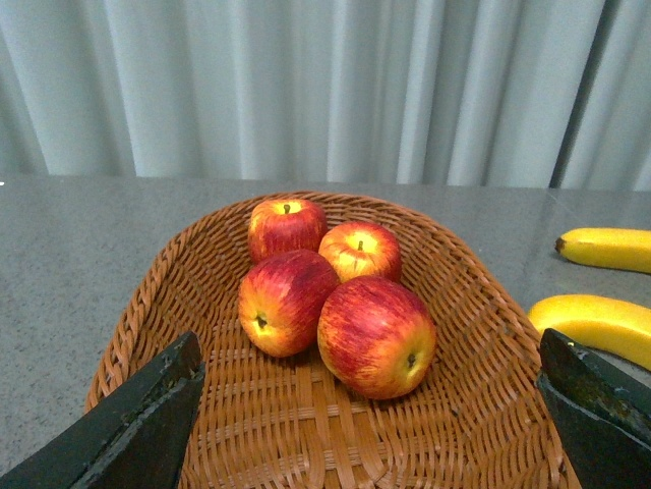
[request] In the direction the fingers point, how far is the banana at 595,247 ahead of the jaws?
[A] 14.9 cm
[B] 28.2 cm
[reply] B
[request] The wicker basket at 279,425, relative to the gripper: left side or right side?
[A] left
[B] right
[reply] A
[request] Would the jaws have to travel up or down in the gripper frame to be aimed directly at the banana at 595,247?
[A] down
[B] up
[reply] A
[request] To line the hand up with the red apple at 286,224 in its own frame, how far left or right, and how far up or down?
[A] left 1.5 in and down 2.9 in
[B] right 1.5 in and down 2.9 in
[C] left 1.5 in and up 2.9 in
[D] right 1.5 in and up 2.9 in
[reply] A
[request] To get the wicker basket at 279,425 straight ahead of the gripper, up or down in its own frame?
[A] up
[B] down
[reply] B
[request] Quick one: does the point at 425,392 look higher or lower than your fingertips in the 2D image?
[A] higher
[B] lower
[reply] B
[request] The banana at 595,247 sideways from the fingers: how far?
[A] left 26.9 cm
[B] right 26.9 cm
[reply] B
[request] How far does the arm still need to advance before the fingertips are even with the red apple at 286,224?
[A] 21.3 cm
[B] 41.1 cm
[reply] A
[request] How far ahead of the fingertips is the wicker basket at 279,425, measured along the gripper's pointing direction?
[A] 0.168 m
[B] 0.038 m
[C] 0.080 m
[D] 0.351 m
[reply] C
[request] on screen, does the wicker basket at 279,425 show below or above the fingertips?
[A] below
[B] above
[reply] A
